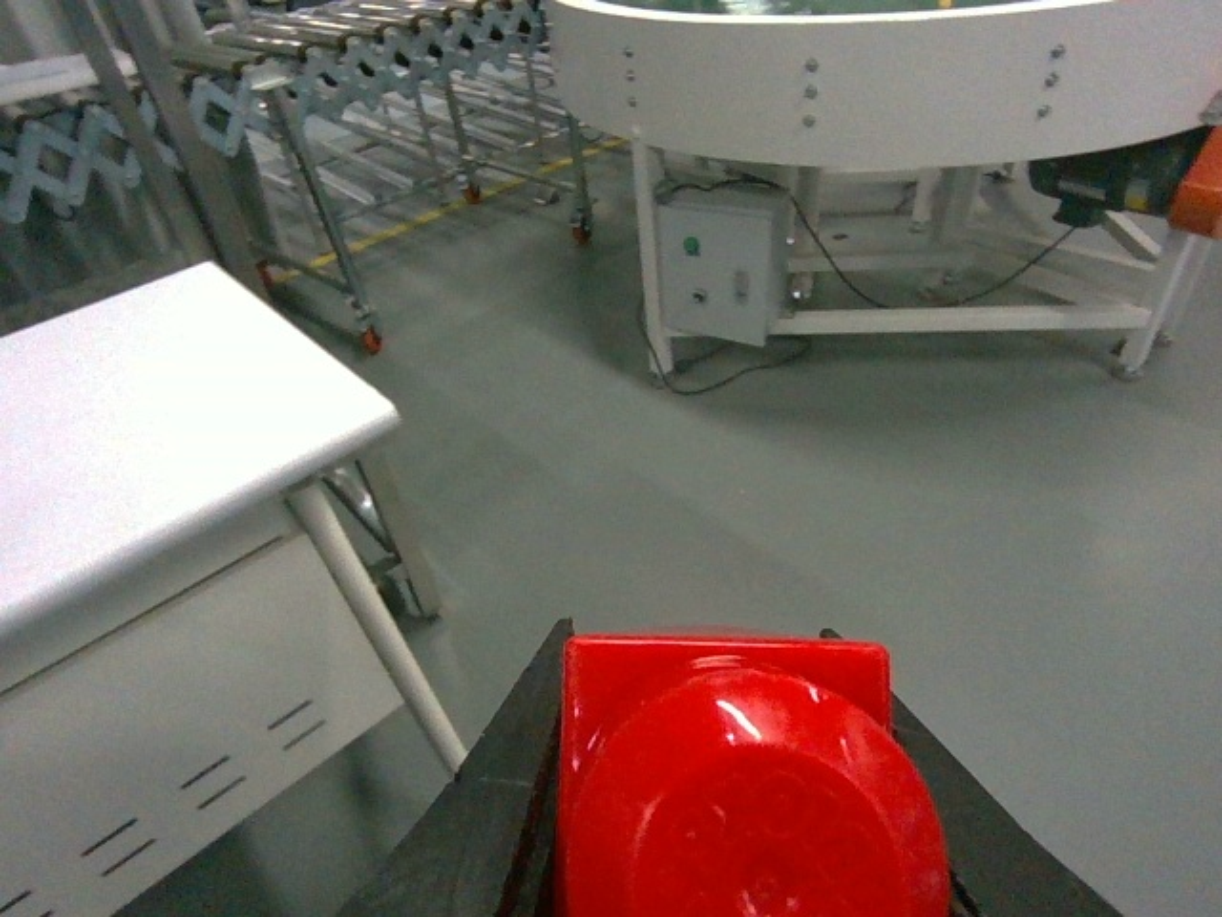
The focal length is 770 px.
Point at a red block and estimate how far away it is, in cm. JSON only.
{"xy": [739, 782], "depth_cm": 6.1}
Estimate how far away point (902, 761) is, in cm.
6.6
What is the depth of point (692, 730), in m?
0.06
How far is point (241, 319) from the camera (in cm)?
80.9
